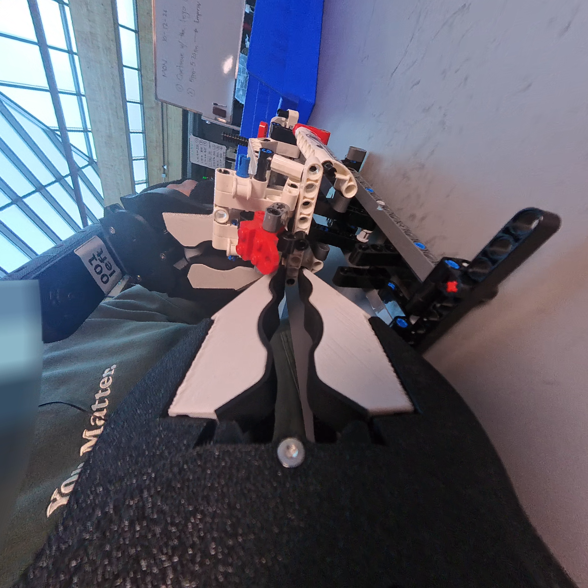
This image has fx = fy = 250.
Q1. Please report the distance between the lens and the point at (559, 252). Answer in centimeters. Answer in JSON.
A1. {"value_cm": 7.2}

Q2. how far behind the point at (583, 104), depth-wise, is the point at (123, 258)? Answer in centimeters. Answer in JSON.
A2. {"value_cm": 13.3}

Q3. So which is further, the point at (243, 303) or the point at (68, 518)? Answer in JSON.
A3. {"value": "point at (243, 303)"}

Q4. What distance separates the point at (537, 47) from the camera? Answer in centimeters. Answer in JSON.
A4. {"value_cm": 8.6}

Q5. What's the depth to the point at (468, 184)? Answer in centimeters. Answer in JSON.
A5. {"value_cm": 10.4}

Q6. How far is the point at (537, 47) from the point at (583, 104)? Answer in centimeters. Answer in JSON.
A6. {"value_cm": 3.4}

